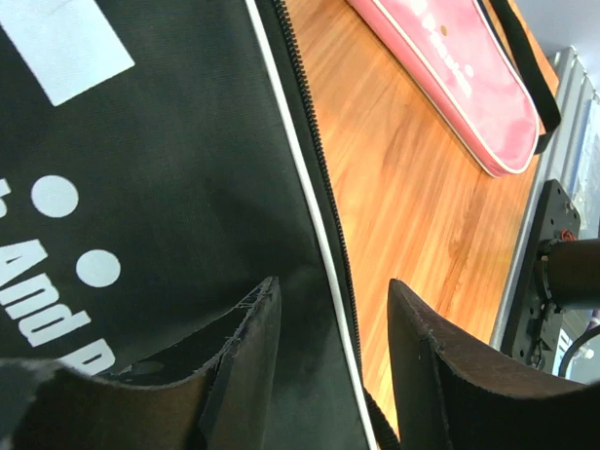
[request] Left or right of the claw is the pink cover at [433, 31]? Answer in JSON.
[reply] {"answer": "right"}
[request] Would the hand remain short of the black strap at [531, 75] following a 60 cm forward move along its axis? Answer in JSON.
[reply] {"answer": false}
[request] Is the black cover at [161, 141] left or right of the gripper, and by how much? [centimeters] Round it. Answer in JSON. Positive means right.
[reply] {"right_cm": -5}
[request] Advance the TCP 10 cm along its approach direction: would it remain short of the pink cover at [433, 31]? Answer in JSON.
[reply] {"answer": true}
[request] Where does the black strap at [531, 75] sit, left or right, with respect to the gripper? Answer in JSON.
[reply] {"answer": "right"}
